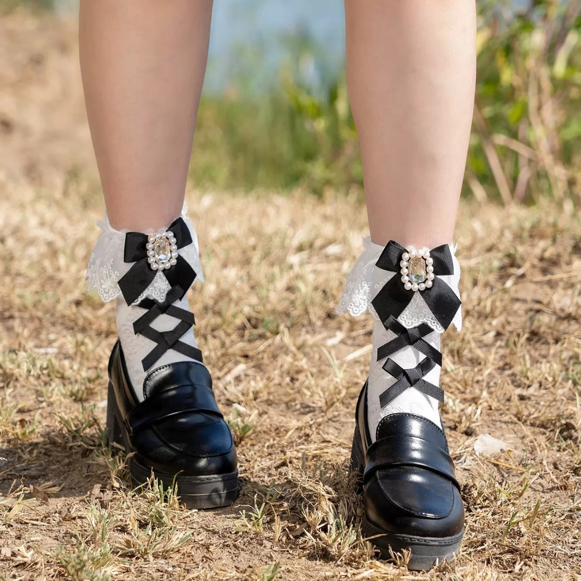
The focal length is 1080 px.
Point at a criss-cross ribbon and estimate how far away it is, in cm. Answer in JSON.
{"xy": [416, 334], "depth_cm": 98.9}
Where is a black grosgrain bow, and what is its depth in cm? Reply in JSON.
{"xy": [403, 295], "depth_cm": 98.1}
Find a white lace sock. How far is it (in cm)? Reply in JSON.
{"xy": [405, 355], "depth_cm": 99.2}
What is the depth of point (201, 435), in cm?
100.7
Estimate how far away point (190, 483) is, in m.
0.992
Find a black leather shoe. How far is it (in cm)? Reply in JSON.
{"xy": [408, 487], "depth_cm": 92.7}
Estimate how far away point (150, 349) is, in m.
1.061
